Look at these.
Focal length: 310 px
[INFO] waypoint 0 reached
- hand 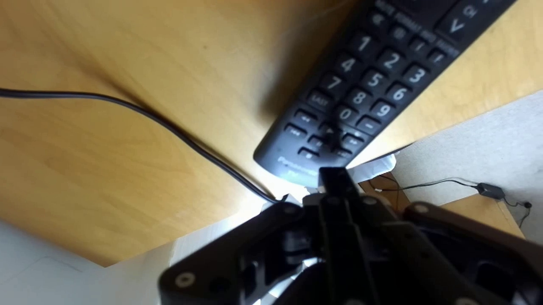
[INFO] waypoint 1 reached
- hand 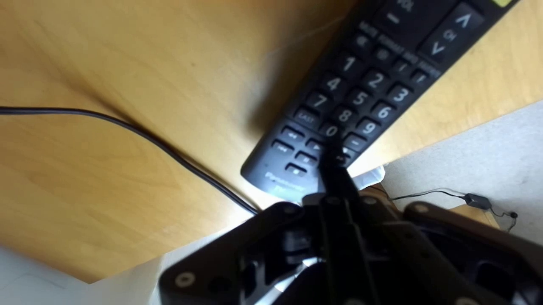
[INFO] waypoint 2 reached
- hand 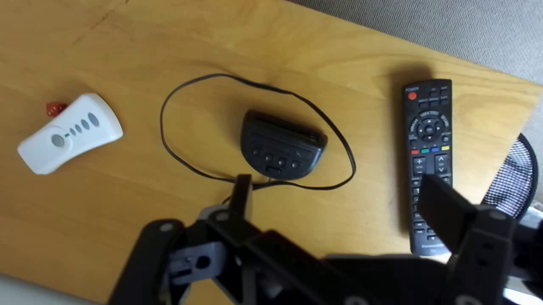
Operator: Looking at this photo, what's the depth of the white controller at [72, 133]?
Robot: The z-distance from the camera to the white controller at [72, 133] is 36.9 cm.
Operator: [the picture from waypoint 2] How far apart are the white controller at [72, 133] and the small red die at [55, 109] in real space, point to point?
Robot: The estimated distance from the small red die at [55, 109] to the white controller at [72, 133] is 4.0 cm.
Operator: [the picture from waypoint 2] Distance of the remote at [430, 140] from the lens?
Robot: The estimated depth of the remote at [430, 140] from the camera is 34.3 cm.
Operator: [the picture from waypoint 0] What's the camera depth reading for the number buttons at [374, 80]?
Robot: The depth of the number buttons at [374, 80] is 13.5 cm.
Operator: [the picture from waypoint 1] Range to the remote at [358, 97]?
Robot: The photo places the remote at [358, 97] at a depth of 13.7 cm.
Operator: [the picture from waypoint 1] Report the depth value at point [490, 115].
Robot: Point [490, 115] sits 17.0 cm from the camera.
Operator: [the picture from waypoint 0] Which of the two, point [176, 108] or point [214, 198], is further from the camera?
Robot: In terms of distance to the camera, between point [176, 108] and point [214, 198] the larger belongs to point [214, 198].
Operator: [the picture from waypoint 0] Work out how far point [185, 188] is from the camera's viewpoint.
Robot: The photo places point [185, 188] at a depth of 23.1 cm.
